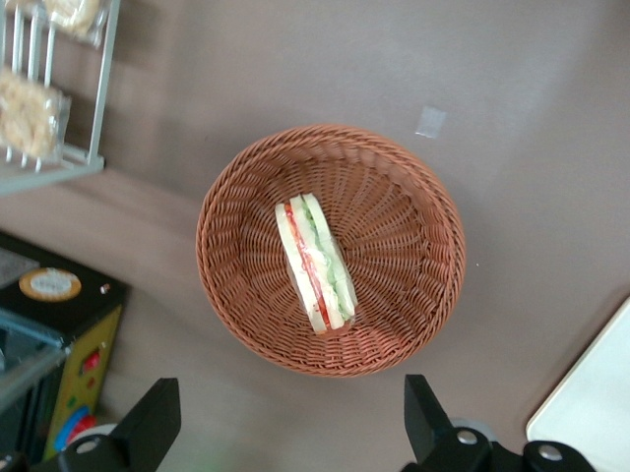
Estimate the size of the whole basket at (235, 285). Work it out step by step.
Real size ~ 29.3 cm
Edge pixels: (196, 251), (465, 251)
Size in pixels = 465 - 196 = 269 px
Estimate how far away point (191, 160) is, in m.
0.456
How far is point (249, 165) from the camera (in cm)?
39.1
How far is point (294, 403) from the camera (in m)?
0.554
